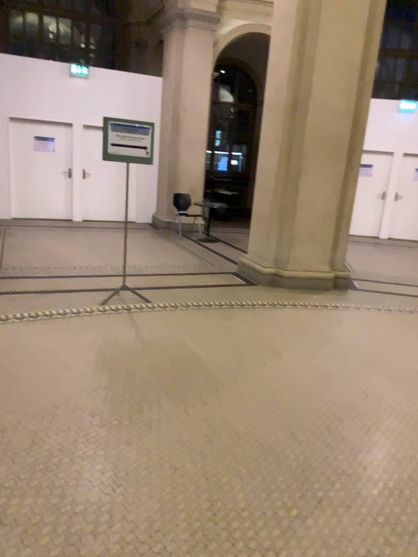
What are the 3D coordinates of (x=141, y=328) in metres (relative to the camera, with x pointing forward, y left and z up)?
(4.14, 0.60, -0.51)

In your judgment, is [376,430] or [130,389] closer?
[376,430]

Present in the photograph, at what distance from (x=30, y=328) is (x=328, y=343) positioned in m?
2.61

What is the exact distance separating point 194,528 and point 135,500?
301 mm

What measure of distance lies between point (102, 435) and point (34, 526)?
26.9 inches

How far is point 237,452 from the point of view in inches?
96.7

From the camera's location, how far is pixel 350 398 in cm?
314

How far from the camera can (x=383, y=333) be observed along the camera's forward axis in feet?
14.8

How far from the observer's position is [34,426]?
2.57 m

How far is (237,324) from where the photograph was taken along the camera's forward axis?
175 inches

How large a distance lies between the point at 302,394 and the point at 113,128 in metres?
3.00

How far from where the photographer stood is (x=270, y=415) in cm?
284

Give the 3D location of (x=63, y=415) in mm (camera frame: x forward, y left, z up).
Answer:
(2686, 847, -837)

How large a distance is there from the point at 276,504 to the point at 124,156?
3.43 meters

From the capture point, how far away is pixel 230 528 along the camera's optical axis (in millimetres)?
1948

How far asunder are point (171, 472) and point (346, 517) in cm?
83

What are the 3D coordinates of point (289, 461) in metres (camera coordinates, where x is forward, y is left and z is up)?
(2.42, -0.43, -0.99)

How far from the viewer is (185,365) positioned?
343 centimetres

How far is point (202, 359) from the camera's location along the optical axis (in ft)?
11.7
